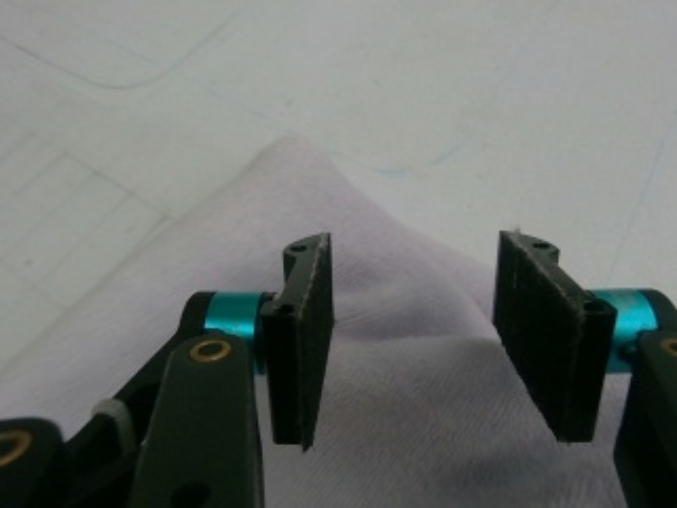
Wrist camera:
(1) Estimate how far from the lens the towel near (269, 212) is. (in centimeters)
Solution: roughly 17.9 cm
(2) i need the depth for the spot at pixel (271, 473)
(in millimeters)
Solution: roughly 137 mm
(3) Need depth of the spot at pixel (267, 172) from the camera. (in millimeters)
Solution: roughly 188 mm
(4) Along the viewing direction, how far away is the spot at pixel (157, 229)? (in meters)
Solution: roughly 0.179 m
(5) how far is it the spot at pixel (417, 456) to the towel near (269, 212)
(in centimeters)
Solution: roughly 10.2 cm
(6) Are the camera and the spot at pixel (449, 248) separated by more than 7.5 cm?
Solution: yes
